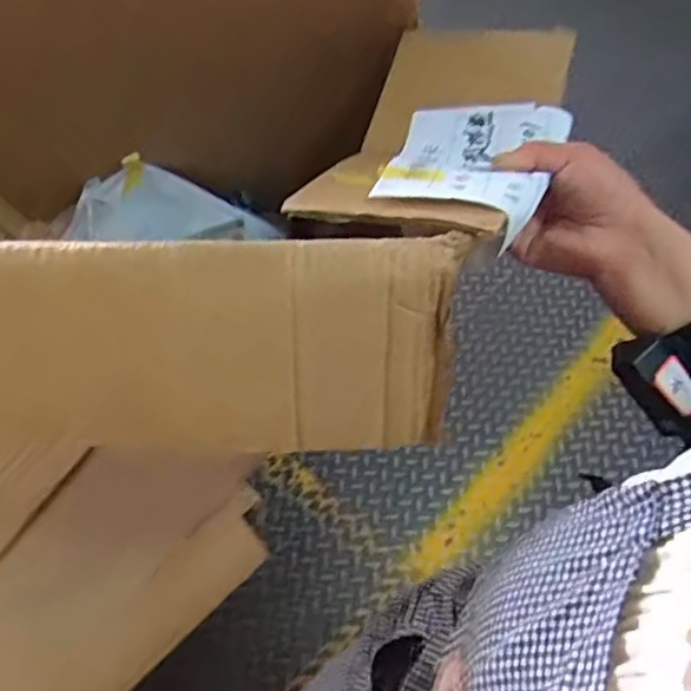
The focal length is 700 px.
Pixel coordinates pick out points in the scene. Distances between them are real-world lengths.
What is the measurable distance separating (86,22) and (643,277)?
0.495 meters

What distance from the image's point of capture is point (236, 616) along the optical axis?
1326 mm

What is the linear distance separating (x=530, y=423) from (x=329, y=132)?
3.525ft

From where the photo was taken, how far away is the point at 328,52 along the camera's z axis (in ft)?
1.939

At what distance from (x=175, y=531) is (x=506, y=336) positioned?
97.4cm

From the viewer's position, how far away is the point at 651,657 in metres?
0.243

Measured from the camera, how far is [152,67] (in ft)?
2.122

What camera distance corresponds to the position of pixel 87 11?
579mm

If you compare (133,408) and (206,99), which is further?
(206,99)

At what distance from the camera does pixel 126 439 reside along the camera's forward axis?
41.7 cm

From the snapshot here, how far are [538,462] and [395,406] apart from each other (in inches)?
51.32

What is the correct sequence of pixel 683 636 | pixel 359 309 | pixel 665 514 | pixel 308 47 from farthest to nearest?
pixel 308 47
pixel 359 309
pixel 665 514
pixel 683 636

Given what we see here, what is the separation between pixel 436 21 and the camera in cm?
72.6

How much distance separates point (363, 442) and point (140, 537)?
78.3cm

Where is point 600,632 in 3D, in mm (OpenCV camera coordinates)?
(95, 107, 262)

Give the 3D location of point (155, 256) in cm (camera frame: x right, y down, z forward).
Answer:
(-10.1, -4.7, 37.1)

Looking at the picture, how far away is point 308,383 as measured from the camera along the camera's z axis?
1.319 feet

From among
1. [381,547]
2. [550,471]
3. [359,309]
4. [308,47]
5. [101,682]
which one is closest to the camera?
[359,309]

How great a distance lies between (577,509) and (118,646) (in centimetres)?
94.8

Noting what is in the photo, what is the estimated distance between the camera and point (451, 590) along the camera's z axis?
49.7 cm

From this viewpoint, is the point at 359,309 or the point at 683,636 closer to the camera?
the point at 683,636

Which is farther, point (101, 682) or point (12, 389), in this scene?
point (101, 682)

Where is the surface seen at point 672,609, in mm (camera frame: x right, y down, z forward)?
(116, 93, 249)
